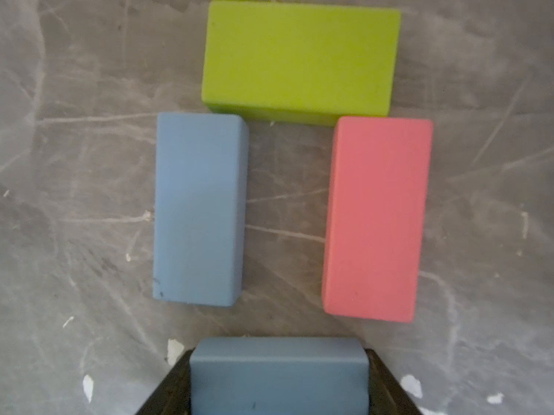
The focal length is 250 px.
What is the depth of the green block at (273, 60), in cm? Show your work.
True span ≈ 5.5 cm
Opposite edges: (204, 55), (394, 70)
Span in the image = √((394 − 204)² + (70 − 55)²) = 191 px
Depth = focal length × true span ÷ span in the image = 250 × 5.5 ÷ 191 = 7.2 cm
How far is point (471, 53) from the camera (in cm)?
8.0
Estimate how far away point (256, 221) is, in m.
0.089
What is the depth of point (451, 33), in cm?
8.0
